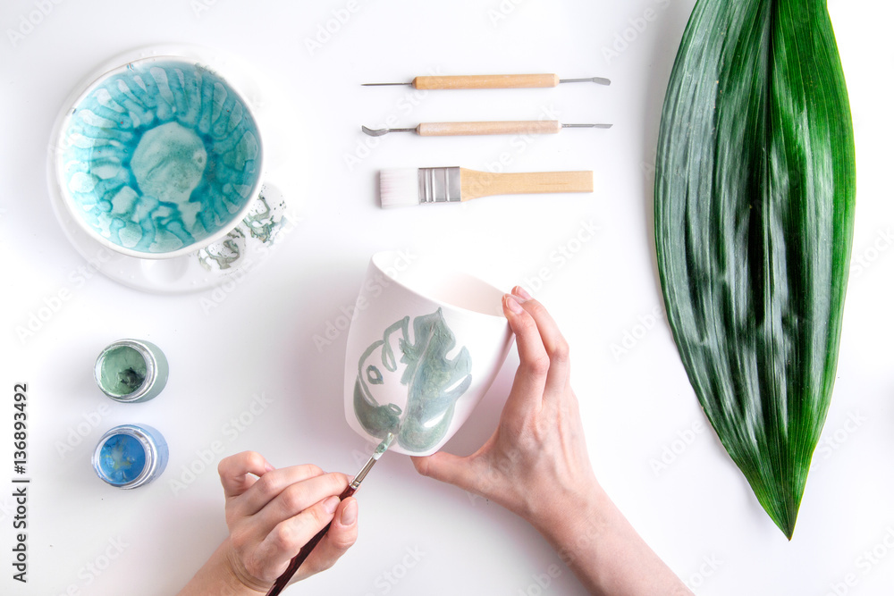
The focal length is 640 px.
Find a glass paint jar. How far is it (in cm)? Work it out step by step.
Position in the image: (130, 456)
Edges: (93, 466), (166, 446)
Span in the image = √((166 - 93)² + (466 - 446)²) = 76 px
True span ≈ 4.6 cm
Depth = focal length × true span / span in the image = 640 × 4.6 / 76 = 38.7 cm
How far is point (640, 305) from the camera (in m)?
0.410
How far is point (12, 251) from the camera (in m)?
0.396
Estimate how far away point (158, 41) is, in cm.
39.6
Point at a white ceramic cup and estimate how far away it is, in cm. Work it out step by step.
Position in the image: (421, 350)
Edges: (394, 450), (442, 264)
Span in the image = √((442 - 394)² + (450 - 264)²) = 192 px
True span ≈ 10.0 cm
Depth = focal length × true span / span in the image = 640 × 10.0 / 192 = 33.3 cm
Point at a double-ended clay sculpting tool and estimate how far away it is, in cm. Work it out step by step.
Position in the image: (484, 129)
Edges: (360, 129), (611, 125)
Span in the image = √((611 - 360)² + (129 - 125)²) = 251 px
True span ≈ 15.7 cm
Depth = focal length × true span / span in the image = 640 × 15.7 / 251 = 40.0 cm
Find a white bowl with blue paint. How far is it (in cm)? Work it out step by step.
Position in the image: (158, 157)
Edges: (62, 195), (255, 120)
Span in the image = √((255 - 62)² + (195 - 120)²) = 207 px
True span ≈ 12.1 cm
Depth = focal length × true span / span in the image = 640 × 12.1 / 207 = 37.4 cm
